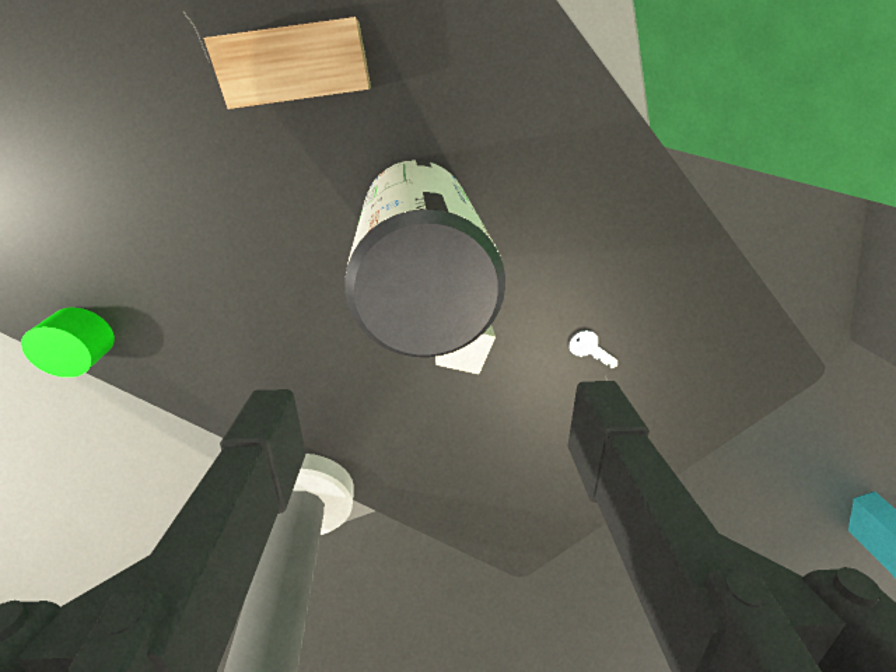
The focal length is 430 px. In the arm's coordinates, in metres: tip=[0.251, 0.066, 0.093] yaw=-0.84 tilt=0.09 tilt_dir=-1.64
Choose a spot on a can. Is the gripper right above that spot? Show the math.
Can: pixel (422, 265)
Where the gripper would land: (422, 289)
Offset right in the image ~ 0.000 m
Offset up in the image ~ 0.011 m
Image right, in the arm's axes = (cos(yaw), sin(yaw)) = (cos(-0.84), sin(-0.84)) = (0.667, -0.745)
Image up, in the arm's axes = (-sin(yaw), cos(yaw)) = (0.745, 0.667)
Move = offset right * image right + offset up * image up = 0.000 * (0.667, -0.745) + 0.011 * (0.745, 0.667) = (0.008, 0.007) m
New position = tip + move = (0.251, 0.066) + (0.008, 0.007) = (0.259, 0.073) m
Distance to move = sqrt(0.008**2 + 0.007**2) = 0.011 m
Lined up (within 0.02 m)? 0.011 < 0.02, so yes
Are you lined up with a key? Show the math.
Key: pixel (590, 346)
Where the gripper would land: (422, 289)
Offset right in the image ~ 0.134 m
Offset up in the image ~ -0.110 m
Image right, in the arm's axes = (cos(yaw), sin(yaw)) = (cos(-0.84), sin(-0.84)) = (0.667, -0.745)
Image up, in the arm's axes = (-sin(yaw), cos(yaw)) = (0.745, 0.667)
Move = offset right * image right + offset up * image up = 0.134 * (0.667, -0.745) + (-0.110) * (0.745, 0.667) = (0.007, -0.173) m
New position = tip + move = (0.251, 0.066) + (0.007, -0.173) = (0.258, -0.107) m
Distance to move = sqrt(0.007**2 + (-0.173)**2) = 0.173 m
Lined up (within 0.02 m)? 0.173 >= 0.02, so no
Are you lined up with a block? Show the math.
Block: pixel (290, 62)
Where the gripper would land: (422, 289)
Offset right in the image ~ -0.057 m
Offset up in the image ~ 0.080 m
Image right, in the arm's axes = (cos(yaw), sin(yaw)) = (cos(-0.84), sin(-0.84)) = (0.667, -0.745)
Image up, in the arm's axes = (-sin(yaw), cos(yaw)) = (0.745, 0.667)
Move = offset right * image right + offset up * image up = -0.057 * (0.667, -0.745) + 0.080 * (0.745, 0.667) = (0.022, 0.096) m
New position = tip + move = (0.251, 0.066) + (0.022, 0.096) = (0.273, 0.162) m
Distance to move = sqrt(0.022**2 + 0.096**2) = 0.098 m
Lined up (within 0.02 m)? 0.098 >= 0.02, so no
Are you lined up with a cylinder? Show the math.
Cylinder: pixel (67, 342)
Where the gripper would land: (422, 289)
Offset right in the image ~ -0.221 m
Offset up in the image ~ -0.069 m
Image right, in the arm's axes = (cos(yaw), sin(yaw)) = (cos(-0.84), sin(-0.84)) = (0.667, -0.745)
Image up, in the arm's axes = (-sin(yaw), cos(yaw)) = (0.745, 0.667)
Move = offset right * image right + offset up * image up = -0.221 * (0.667, -0.745) + (-0.069) * (0.745, 0.667) = (-0.199, 0.119) m
New position = tip + move = (0.251, 0.066) + (-0.199, 0.119) = (0.052, 0.185) m
Distance to move = sqrt((-0.199)**2 + 0.119**2) = 0.232 m
Lined up (within 0.02 m)? 0.232 >= 0.02, so no
